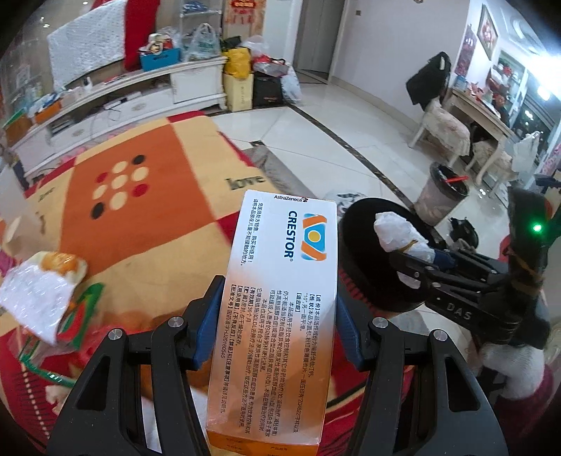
From where this photo was taken, how far away is the point at <194, 209> in mm? 272
For this image, determine the depth of the point at <385, 214>. Report lengths in mm. 201
Distance from camera to the point at <461, 260>: does it exceed 400 millimetres? Return a boolean. False
Need the farther of the point at <160, 113> and the point at <294, 346> from the camera. point at <160, 113>
Is the point at <166, 59> further away from the camera than the point at <287, 109>? Return a boolean. False
Distance from the point at <294, 346> to the point at <287, 109> in mm? 1996
